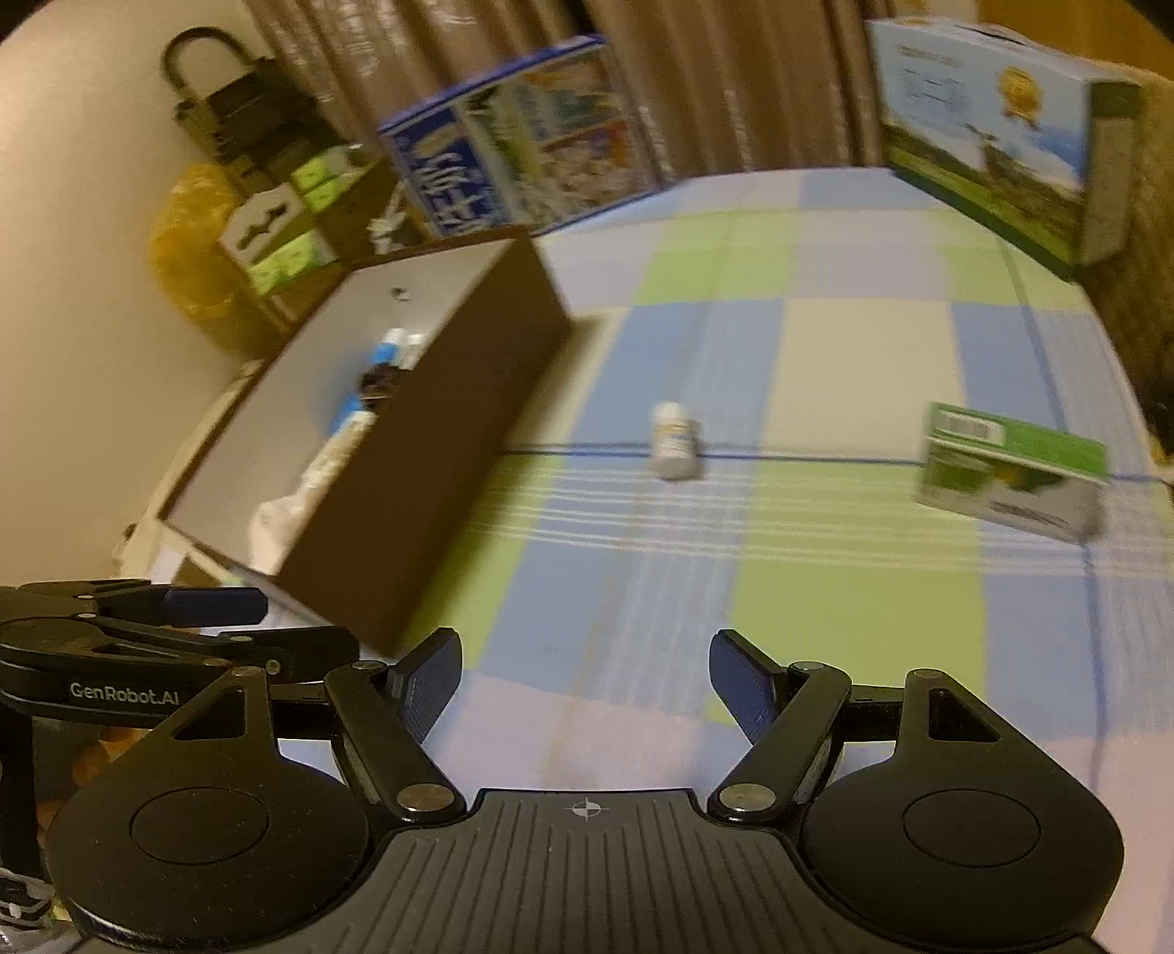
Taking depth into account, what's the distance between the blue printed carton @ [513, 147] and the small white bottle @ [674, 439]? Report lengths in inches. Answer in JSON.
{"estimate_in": 17.3}
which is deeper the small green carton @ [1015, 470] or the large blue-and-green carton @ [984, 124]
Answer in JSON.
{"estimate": "large blue-and-green carton"}
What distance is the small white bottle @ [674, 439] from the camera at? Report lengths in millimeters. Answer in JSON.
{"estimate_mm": 350}
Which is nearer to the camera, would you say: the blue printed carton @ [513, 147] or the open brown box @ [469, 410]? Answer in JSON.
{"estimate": "open brown box"}
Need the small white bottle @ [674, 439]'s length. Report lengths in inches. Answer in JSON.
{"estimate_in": 2.2}
